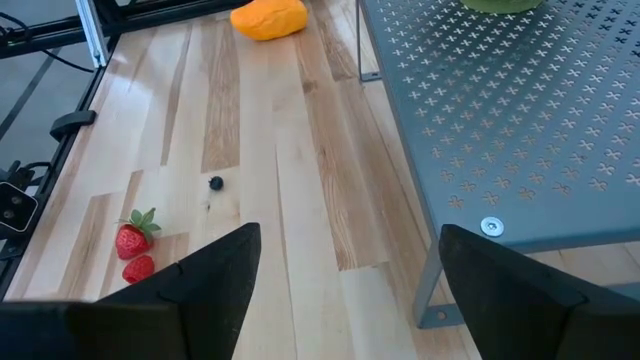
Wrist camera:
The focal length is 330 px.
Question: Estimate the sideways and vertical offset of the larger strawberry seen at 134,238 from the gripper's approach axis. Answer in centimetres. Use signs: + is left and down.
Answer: (18.6, 10.0)

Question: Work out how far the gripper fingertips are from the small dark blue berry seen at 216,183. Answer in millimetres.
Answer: 277

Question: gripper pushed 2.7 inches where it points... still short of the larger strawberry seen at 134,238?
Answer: yes

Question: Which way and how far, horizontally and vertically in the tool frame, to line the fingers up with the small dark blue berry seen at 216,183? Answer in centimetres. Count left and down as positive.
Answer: (12.6, 7.1)

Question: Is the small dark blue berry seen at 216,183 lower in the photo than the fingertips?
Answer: no

